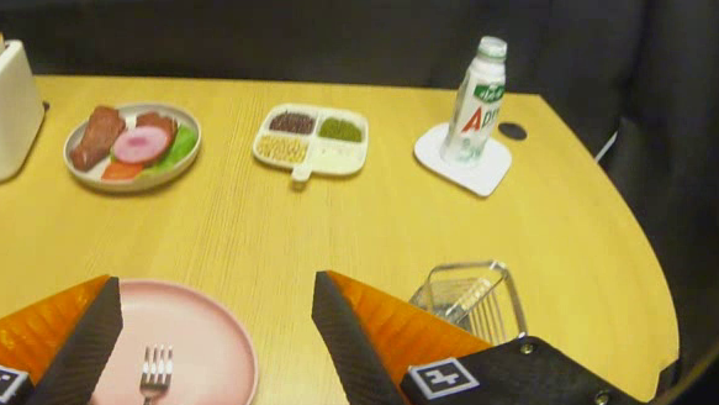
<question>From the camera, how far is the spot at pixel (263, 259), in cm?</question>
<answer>~38.8 cm</answer>
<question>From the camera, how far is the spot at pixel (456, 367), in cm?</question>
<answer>~8.6 cm</answer>
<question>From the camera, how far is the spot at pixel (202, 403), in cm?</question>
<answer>~25.7 cm</answer>
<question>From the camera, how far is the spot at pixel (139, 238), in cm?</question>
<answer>~37.1 cm</answer>
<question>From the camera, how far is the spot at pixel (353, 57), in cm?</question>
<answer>~63.6 cm</answer>
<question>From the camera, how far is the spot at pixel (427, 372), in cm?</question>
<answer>~8.4 cm</answer>
